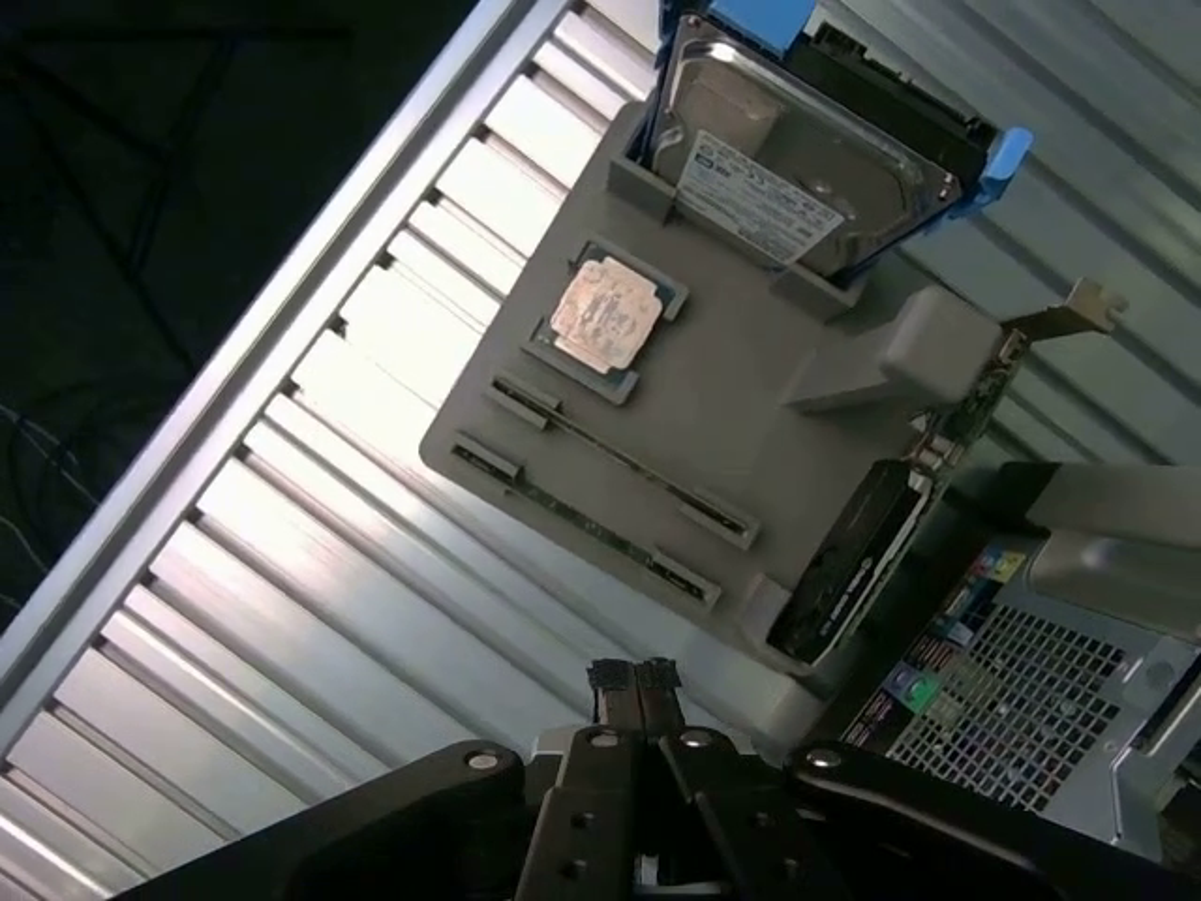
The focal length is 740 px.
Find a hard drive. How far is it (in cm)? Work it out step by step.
Location: (815, 158)
Endpoints: (668, 66), (924, 222)
Apparent size = √((924 - 668)² + (222 - 66)²) = 300 px
Physical size ≈ 10.0 cm
Depth = focal length × physical size / apparent size = 740 × 10.0 / 300 = 24.7 cm
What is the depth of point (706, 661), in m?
0.371
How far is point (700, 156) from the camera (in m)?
0.283
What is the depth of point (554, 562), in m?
0.371
